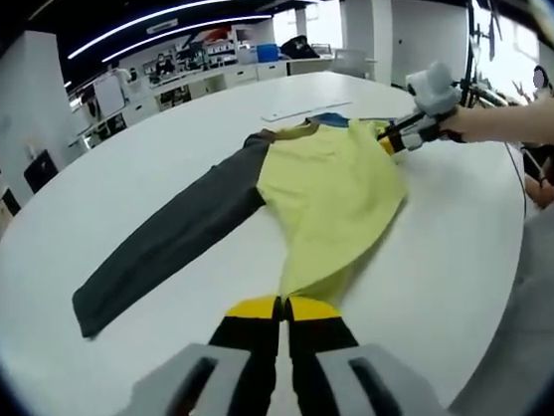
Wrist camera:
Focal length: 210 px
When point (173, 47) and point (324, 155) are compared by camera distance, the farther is point (173, 47).
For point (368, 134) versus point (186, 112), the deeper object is point (186, 112).
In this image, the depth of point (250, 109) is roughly 57.0 cm.
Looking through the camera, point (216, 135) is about 45.1 cm away.
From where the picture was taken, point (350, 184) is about 24.2 cm away.
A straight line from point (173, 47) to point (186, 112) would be 573.1 cm long.
